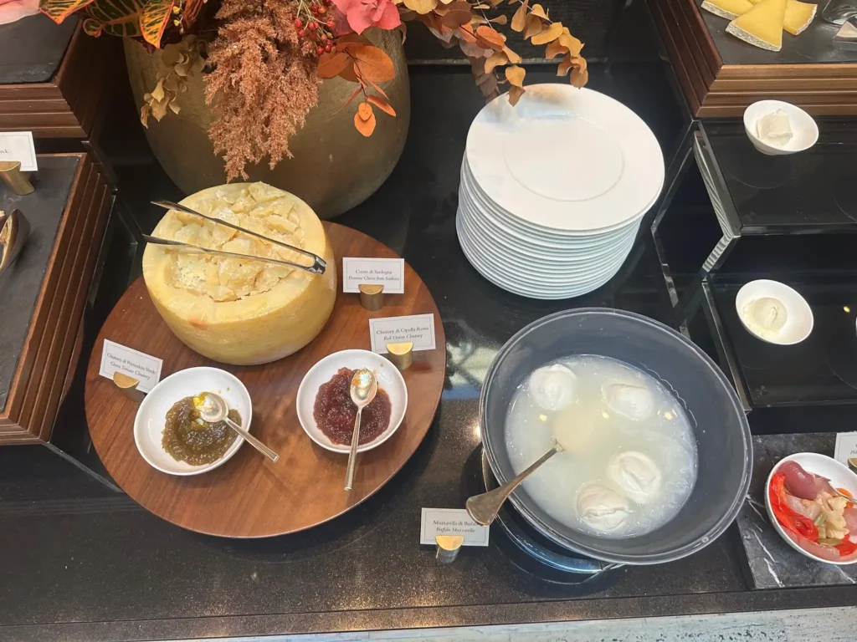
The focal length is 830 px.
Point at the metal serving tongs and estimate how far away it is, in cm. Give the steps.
Position in the image: (187, 247)
Endpoints: (143, 235), (326, 267)
Size in the image = √((326 − 143)² + (267 − 235)²) = 186 px
Real size ≈ 19.8 cm
Depth = focal length × real size ÷ size in the image = 830 × 19.8 ÷ 186 = 88.4 cm
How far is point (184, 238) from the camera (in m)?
0.907
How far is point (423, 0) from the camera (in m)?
0.788
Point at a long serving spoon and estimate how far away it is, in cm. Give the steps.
Position in the image: (361, 401)
Endpoints: (347, 490), (366, 368)
Size in the image = √((366 − 347)² + (490 − 368)²) = 123 px
Real size ≈ 13.4 cm
Depth = focal length × real size ÷ size in the image = 830 × 13.4 ÷ 123 = 90.4 cm
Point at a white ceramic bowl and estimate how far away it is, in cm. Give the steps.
Position in the image: (177, 392)
Endpoints: (139, 450), (238, 379)
Size in the image = √((238 − 139)² + (450 − 379)²) = 122 px
Real size ≈ 13.5 cm
Depth = focal length × real size ÷ size in the image = 830 × 13.5 ÷ 122 = 91.8 cm
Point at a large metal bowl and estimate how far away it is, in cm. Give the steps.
Position in the image: (674, 375)
Endpoints: (520, 331), (736, 513)
Size in the image = √((736 − 520)² + (513 − 331)²) = 282 px
Real size ≈ 29.4 cm
Depth = focal length × real size ÷ size in the image = 830 × 29.4 ÷ 282 = 86.5 cm
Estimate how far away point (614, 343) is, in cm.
92.9
